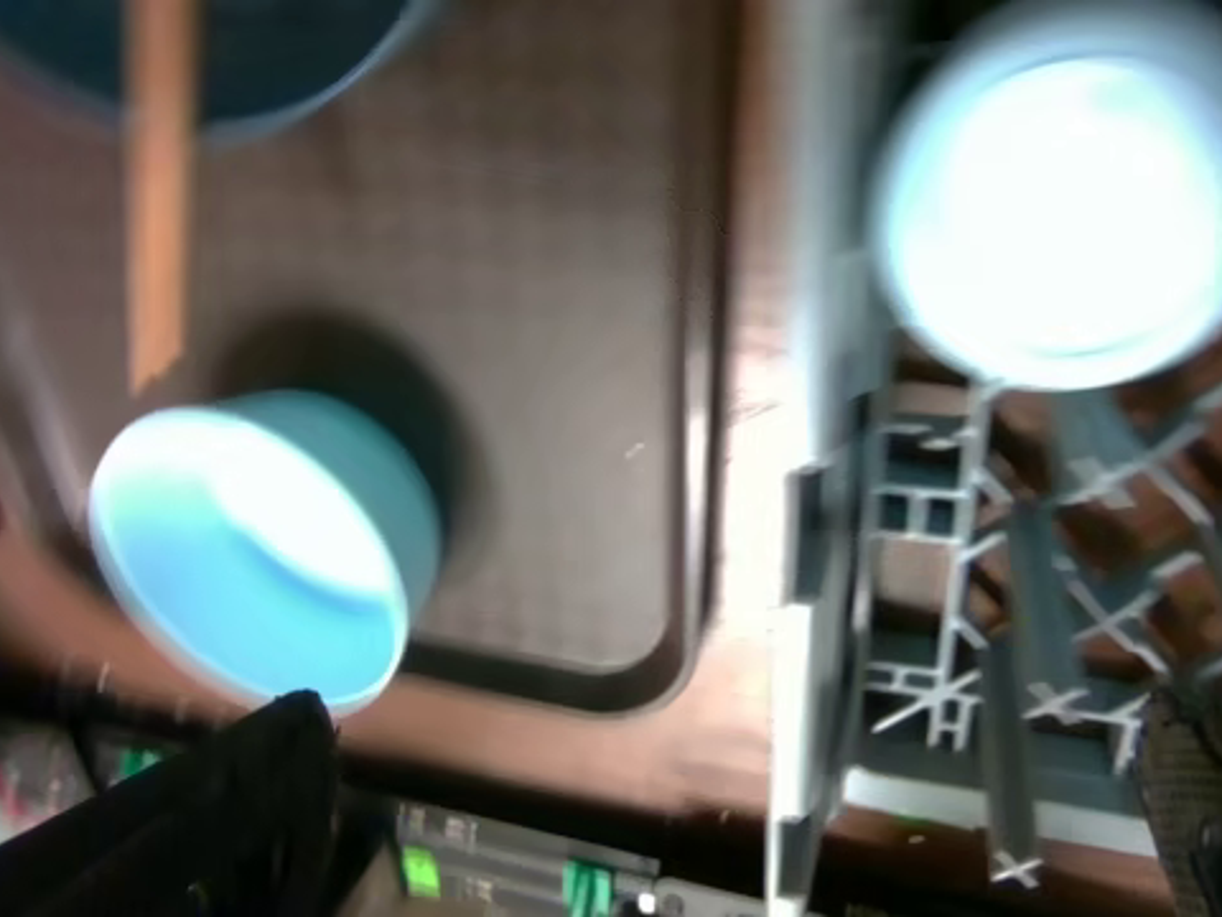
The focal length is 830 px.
- To move the light blue cup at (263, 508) farther from the frame's centre, would a left or right pan of the camera help?
= right
- Reading the photo left to right like a line of English text, do you come to the light blue cup after or before the photo's centre?
= before
